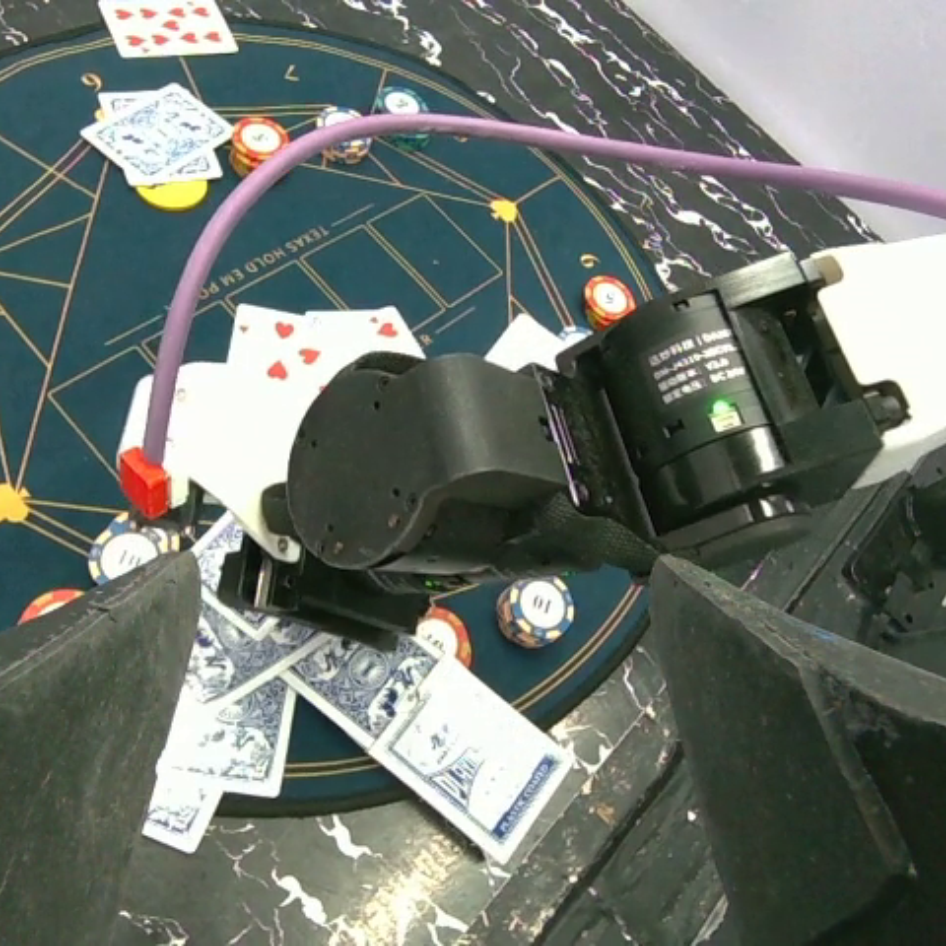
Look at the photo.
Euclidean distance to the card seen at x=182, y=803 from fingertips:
29.1 centimeters
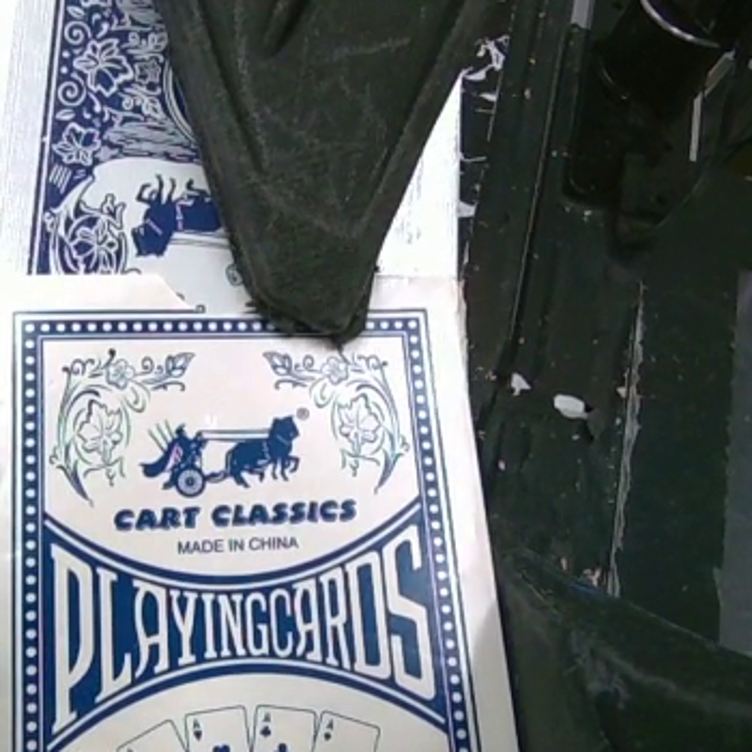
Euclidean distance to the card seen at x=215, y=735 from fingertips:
5.8 centimeters
